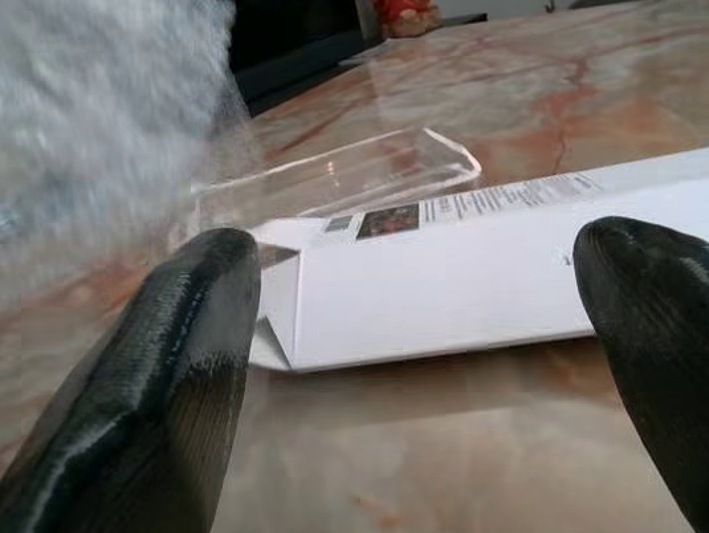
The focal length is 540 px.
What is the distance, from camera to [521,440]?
15.8 centimetres

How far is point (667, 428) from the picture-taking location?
0.245 feet

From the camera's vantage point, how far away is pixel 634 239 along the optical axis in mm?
83

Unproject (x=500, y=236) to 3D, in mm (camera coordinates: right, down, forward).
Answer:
(55, -11, 202)

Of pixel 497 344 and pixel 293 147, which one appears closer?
pixel 497 344

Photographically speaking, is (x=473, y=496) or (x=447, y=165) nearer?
(x=473, y=496)

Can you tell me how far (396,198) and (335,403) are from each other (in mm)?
161

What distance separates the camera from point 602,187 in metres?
0.222

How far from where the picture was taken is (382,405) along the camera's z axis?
18.4 centimetres

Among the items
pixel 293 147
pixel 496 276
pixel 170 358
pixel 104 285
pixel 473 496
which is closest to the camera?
pixel 170 358

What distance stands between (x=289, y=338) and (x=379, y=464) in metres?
0.052

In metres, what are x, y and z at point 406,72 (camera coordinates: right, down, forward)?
(0.062, -0.235, 0.653)

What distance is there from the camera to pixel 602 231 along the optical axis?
92 mm

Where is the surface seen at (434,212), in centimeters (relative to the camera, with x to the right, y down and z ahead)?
(3.5, -2.4, 23.6)

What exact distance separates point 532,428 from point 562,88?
1.217ft

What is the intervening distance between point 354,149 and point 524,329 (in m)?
0.300

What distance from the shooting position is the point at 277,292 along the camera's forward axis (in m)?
0.206

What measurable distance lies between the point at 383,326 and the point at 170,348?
120 mm

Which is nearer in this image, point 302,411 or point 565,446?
point 565,446

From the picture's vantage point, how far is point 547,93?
445mm

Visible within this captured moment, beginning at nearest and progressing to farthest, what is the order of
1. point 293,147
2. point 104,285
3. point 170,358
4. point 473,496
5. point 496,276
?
point 170,358
point 473,496
point 496,276
point 104,285
point 293,147

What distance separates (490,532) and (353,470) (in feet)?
0.150

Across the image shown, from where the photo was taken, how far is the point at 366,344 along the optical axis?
0.173 metres
